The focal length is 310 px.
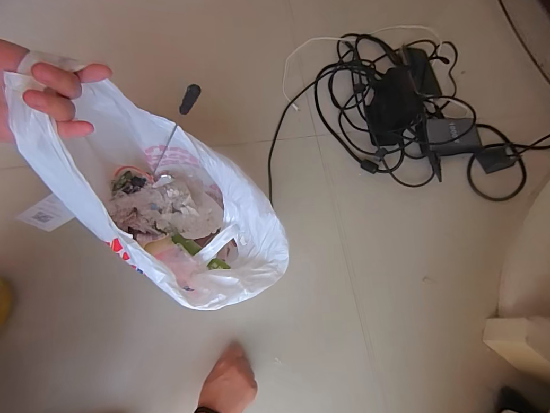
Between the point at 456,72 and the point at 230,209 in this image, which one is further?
the point at 456,72

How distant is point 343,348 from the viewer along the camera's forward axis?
1.902 feet

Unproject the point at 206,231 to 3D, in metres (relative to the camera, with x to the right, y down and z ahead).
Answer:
(-0.104, 0.039, 0.470)

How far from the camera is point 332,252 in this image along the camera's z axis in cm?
65.6

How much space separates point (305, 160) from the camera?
0.686 meters

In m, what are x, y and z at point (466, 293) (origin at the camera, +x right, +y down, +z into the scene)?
(0.368, 0.167, 0.596)

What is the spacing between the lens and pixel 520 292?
57.6 centimetres

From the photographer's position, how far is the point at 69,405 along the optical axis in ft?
1.567

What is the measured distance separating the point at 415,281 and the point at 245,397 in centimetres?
37.6

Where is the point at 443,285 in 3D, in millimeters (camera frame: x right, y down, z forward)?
(326, 153, 603)

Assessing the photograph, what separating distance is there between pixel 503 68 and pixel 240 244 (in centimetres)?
88.4

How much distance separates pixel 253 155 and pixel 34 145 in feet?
1.561

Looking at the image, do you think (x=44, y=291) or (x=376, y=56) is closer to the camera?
(x=44, y=291)

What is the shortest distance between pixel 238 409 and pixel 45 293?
39.5cm

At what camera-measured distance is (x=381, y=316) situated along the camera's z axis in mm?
588

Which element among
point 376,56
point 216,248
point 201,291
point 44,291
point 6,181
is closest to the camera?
point 201,291

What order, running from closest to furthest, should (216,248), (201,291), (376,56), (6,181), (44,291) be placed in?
(201,291), (216,248), (44,291), (6,181), (376,56)

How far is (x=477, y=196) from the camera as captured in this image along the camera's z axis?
2.180 feet

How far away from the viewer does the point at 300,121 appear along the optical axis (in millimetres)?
712

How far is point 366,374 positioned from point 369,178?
376mm

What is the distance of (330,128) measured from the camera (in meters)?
0.721

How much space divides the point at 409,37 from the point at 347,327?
765 mm

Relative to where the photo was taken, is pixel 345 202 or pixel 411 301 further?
pixel 345 202
